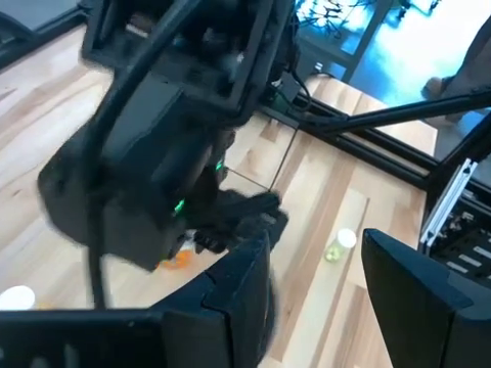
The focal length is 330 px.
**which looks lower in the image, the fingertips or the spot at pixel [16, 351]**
the spot at pixel [16, 351]

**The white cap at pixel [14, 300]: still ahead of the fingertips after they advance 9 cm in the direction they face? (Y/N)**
Y

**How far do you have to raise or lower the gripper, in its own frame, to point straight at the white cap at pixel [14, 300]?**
down by 12.6 cm

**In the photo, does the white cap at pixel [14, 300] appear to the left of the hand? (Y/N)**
Y

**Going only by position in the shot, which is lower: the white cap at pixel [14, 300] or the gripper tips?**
the white cap at pixel [14, 300]

